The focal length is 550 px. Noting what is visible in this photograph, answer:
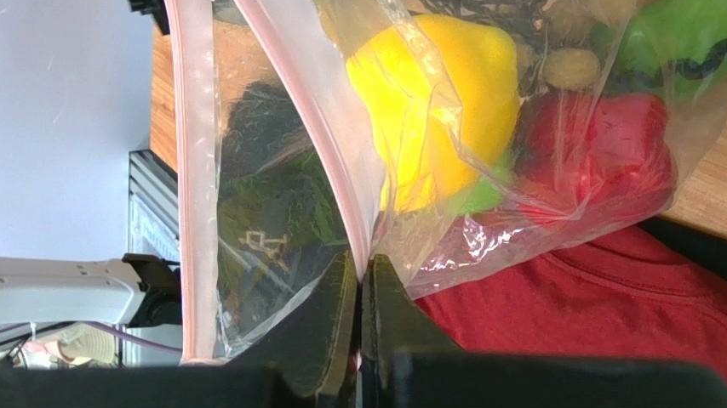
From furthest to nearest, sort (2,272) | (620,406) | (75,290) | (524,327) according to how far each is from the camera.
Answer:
1. (75,290)
2. (2,272)
3. (524,327)
4. (620,406)

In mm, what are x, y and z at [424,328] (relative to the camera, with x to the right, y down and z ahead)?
(10, 21, 93)

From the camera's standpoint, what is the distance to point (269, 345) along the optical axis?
8.5cm

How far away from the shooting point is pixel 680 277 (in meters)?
0.311

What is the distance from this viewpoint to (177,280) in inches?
26.51

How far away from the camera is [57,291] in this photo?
54.2 centimetres

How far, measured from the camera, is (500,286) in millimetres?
393

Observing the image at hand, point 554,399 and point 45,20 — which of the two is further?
point 45,20

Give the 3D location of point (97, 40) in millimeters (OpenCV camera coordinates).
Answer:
(-384, -236, 781)

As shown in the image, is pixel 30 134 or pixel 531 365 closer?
pixel 531 365

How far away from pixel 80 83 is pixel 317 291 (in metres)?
0.823

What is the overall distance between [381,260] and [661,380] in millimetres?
101

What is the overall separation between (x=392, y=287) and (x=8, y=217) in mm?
911

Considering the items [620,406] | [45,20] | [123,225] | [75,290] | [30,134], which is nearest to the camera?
[620,406]

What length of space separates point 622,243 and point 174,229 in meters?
0.691

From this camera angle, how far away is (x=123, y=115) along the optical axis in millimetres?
872

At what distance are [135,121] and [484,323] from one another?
0.704 m

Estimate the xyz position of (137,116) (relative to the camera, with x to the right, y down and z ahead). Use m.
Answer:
(-0.369, -0.144, 0.889)

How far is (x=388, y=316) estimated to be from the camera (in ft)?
0.318

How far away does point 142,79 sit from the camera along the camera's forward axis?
858 millimetres

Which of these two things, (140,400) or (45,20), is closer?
(140,400)

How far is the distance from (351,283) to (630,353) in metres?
0.282

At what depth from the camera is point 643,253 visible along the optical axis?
0.331 metres
